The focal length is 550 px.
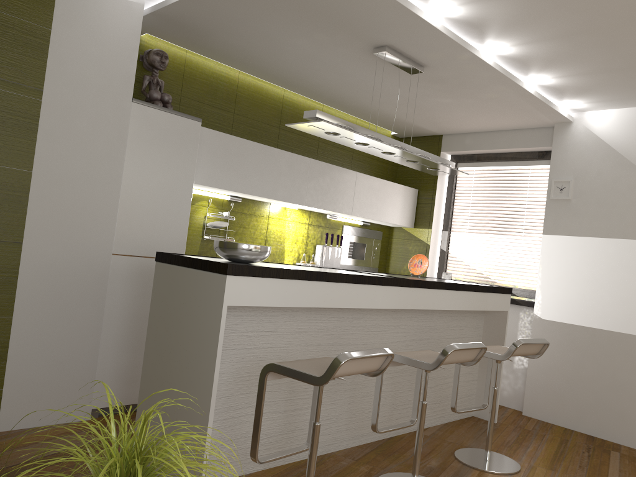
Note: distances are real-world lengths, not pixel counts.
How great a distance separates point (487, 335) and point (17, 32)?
13.3 feet

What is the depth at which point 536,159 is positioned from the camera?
213 inches

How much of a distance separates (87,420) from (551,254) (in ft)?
13.0

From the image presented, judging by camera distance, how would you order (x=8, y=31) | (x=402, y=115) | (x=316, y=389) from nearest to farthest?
(x=316, y=389)
(x=8, y=31)
(x=402, y=115)

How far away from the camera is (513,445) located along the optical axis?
13.3 ft

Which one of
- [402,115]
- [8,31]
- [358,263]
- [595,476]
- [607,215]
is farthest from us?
[358,263]

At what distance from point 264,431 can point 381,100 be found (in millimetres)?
3147

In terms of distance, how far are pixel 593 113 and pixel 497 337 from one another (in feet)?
6.98

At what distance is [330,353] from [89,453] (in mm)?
2318

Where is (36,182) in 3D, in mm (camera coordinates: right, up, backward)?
(-1631, 325, -3189)

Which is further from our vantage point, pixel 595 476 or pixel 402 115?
pixel 402 115

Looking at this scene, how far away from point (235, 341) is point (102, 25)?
2.12 m

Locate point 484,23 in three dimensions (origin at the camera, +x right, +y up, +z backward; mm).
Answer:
(1023, 1320, -3378)

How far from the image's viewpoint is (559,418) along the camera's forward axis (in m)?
4.75

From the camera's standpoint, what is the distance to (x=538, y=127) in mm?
5261

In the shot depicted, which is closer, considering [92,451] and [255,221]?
[92,451]

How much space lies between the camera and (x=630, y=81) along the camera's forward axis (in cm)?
403

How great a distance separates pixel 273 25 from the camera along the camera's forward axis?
359 centimetres

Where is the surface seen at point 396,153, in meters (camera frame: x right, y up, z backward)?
(0.55, 0.59, -3.83)

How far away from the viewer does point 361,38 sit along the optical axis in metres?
3.62

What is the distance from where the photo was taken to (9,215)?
122 inches

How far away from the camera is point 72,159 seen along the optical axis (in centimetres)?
333

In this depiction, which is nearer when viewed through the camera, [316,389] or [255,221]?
[316,389]
